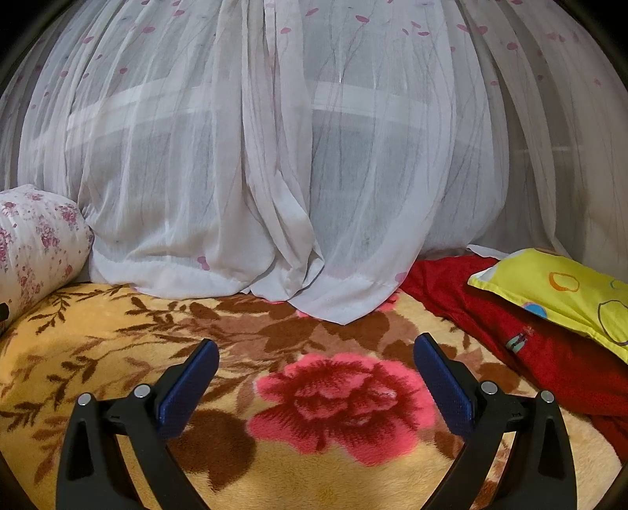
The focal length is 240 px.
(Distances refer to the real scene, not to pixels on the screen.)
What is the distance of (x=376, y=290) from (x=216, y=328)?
0.904 ft

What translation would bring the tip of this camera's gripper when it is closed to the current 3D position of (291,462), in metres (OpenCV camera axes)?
(-0.022, 0.126, 0.029)

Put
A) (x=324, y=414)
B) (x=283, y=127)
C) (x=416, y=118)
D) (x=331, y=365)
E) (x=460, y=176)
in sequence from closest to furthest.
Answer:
1. (x=324, y=414)
2. (x=331, y=365)
3. (x=283, y=127)
4. (x=416, y=118)
5. (x=460, y=176)

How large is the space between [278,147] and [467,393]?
42.3cm

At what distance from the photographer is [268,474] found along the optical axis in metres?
0.145

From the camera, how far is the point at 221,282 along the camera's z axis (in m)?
0.468

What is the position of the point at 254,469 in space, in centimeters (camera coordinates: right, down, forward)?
(-5.2, 16.6, 14.8)

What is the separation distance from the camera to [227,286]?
467 millimetres

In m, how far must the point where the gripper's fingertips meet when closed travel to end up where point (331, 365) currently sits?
0.181

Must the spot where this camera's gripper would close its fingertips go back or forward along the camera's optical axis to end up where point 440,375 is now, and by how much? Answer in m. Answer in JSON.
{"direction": "back", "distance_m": 0.048}

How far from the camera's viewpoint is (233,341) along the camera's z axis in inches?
13.15

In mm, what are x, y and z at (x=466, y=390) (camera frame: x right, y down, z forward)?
(53, 42, 65)

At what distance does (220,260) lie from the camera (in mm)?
448

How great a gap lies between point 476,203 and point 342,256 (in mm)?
351

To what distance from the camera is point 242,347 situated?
0.321 metres

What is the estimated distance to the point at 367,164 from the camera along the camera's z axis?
45.0 centimetres

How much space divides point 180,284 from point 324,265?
30.6 centimetres

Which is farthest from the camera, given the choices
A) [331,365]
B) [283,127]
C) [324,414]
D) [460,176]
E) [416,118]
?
[460,176]

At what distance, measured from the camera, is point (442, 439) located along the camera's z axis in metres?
0.170

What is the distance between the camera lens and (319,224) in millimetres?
481

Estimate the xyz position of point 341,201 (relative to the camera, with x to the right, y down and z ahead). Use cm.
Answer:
(5.2, -14.4, 47.3)

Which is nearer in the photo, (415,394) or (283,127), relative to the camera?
(415,394)

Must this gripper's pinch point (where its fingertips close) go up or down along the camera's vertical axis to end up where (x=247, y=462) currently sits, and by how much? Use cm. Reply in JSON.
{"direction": "down", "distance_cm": 12.7}

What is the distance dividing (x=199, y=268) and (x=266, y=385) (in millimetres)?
322

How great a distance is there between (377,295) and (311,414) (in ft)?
0.796

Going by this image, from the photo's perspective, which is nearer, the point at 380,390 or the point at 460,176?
the point at 380,390

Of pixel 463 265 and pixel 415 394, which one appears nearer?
pixel 415 394
